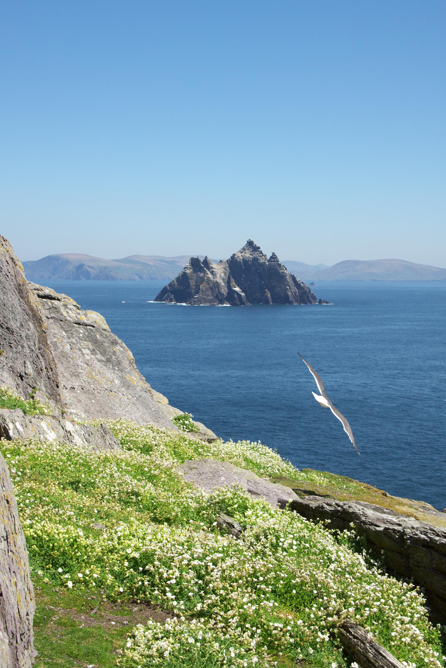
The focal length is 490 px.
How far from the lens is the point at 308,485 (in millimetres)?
22141

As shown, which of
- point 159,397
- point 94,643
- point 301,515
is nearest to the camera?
point 94,643

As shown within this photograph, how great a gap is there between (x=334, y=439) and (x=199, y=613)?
163ft

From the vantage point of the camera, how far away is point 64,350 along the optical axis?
26312 mm

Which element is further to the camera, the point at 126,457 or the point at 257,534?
the point at 126,457

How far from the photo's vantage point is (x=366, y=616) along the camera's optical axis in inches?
361

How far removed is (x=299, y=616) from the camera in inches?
360

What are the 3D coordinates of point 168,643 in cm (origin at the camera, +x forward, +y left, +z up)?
(770, 86, -485)

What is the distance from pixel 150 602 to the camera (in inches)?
363

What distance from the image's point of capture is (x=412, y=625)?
9320mm

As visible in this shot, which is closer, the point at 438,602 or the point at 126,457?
the point at 438,602

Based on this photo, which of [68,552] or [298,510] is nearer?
[68,552]

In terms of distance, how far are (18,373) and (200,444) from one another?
894cm

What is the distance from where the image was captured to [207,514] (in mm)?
13047

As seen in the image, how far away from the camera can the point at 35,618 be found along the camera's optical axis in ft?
26.2

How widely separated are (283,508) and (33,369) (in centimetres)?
1144

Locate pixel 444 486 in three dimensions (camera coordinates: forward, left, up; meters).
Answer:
(43.66, -19.66, -13.57)

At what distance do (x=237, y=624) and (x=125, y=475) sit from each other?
23.1 ft

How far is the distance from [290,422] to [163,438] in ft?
136

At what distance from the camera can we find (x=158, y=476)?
15.7 meters

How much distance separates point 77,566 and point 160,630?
2.31 metres

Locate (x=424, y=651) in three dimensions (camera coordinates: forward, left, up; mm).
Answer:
(8883, -3634, -5743)

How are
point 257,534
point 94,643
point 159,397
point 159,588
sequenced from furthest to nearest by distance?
point 159,397 > point 257,534 > point 159,588 > point 94,643
